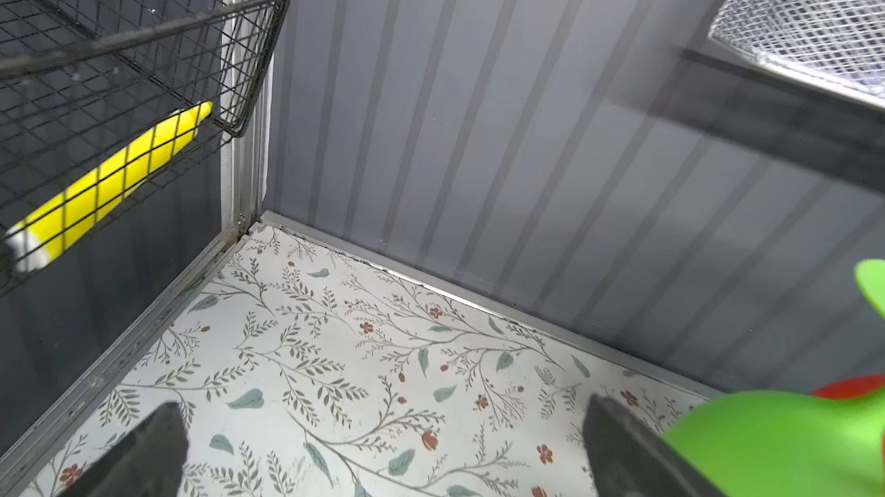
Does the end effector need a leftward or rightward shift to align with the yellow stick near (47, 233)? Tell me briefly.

Left, I think.

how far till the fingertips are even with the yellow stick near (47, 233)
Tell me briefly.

Roughly 2.2 inches.

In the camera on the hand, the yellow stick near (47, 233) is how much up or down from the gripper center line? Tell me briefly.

0.6 inches up.

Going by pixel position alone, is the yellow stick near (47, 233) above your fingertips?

Yes.

